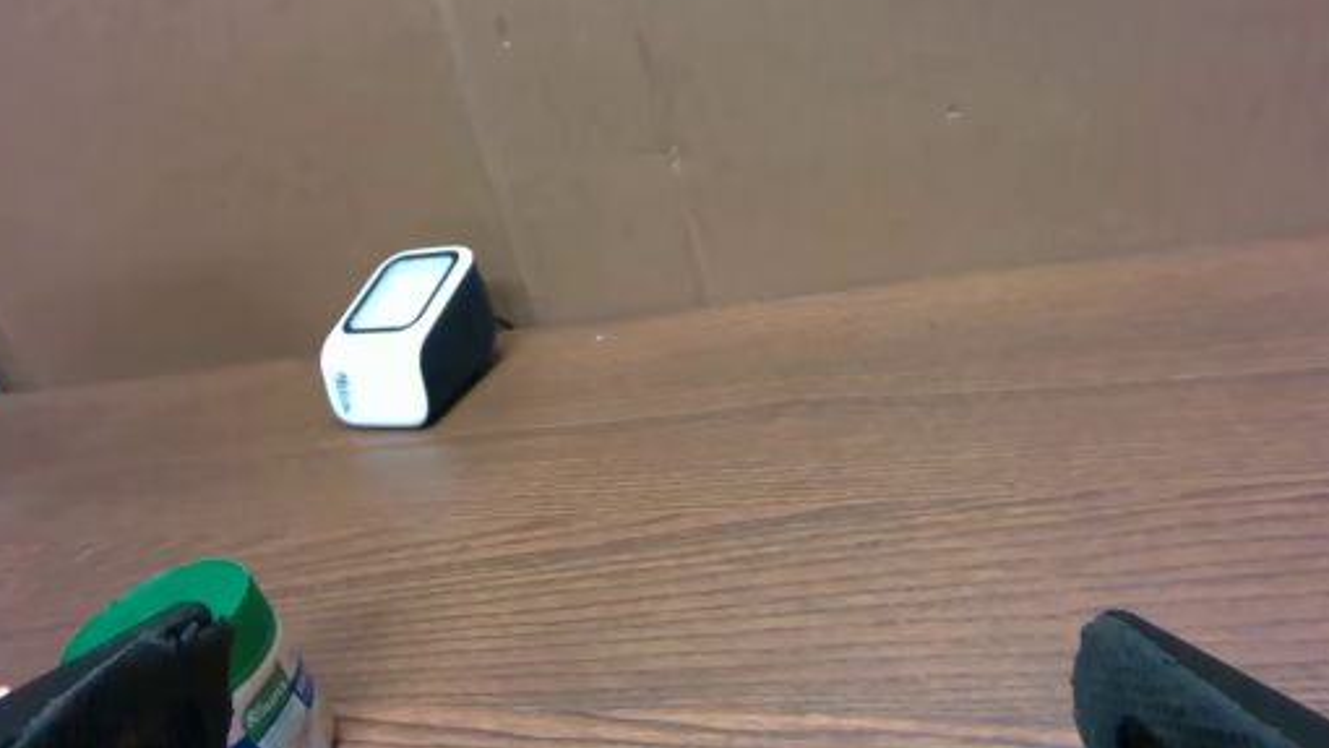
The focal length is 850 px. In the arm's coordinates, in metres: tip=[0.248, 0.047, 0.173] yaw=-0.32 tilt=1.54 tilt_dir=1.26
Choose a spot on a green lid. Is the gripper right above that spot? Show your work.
Green lid: at (214, 582)
Spot straight below the gripper: below the image
Offset right in the image ≈ -0.201 m
Offset up in the image ≈ 0.170 m
Image right, in the arm's axes = (cos(yaw), sin(yaw)) = (cos(-0.32), sin(-0.32)) = (0.949, -0.315)
Image up, in the arm's axes = (-sin(yaw), cos(yaw)) = (0.315, 0.949)
Move = offset right * image right + offset up * image up = -0.201 * (0.949, -0.315) + 0.170 * (0.315, 0.949) = (-0.137, 0.225) m
New position = tip + move = (0.248, 0.047) + (-0.137, 0.225) = (0.111, 0.272) m
Length of the move = sqrt((-0.137)^2 + 0.225^2) = 0.263 m
Lined up (within 0.02 m)? 0.263 >= 0.02, so no
